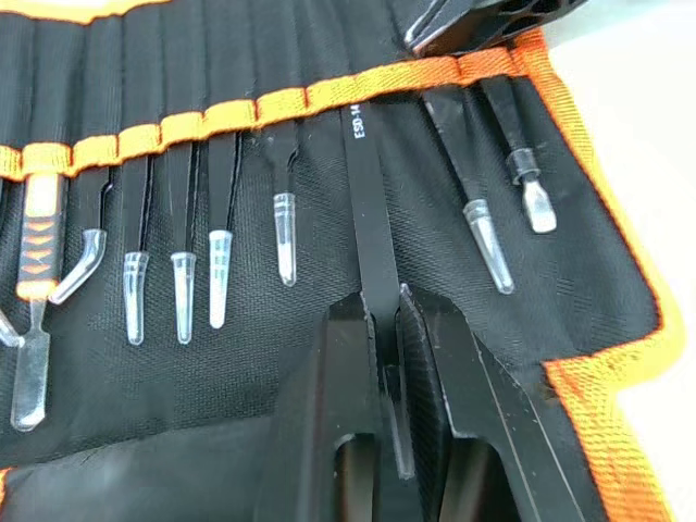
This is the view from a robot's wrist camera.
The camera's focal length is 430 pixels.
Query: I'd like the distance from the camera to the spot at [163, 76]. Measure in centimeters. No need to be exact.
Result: Roughly 16 cm.
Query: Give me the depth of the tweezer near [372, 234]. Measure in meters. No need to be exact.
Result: The depth is 0.11 m.
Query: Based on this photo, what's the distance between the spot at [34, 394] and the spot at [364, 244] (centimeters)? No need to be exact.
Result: Around 10 cm, point to point.
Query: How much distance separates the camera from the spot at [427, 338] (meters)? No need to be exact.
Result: I'd say 0.07 m.
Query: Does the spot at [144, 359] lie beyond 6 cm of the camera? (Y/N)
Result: Y
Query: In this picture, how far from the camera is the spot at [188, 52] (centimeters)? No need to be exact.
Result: 16 cm or so.
